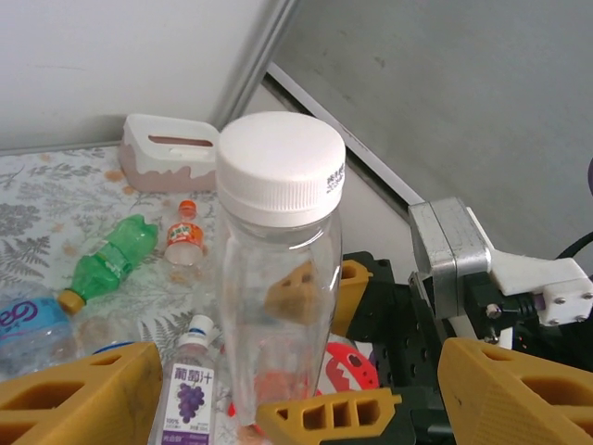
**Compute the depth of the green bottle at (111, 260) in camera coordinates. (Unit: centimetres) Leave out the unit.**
47.5

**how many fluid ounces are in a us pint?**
16 us fluid ounces

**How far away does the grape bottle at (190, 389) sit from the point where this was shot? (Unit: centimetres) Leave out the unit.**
42.9

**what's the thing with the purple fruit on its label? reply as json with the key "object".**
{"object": "grape juice bottle"}

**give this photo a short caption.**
robot gripper among plastic bottles

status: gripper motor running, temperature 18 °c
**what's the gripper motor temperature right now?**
the gripper motor is at 18 °c.

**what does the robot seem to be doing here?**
it seems to be picking up or handling a clear plastic bottle with a white lid.

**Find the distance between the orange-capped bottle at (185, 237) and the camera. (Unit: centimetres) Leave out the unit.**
56.3

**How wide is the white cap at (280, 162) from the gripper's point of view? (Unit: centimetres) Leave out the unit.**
3.7

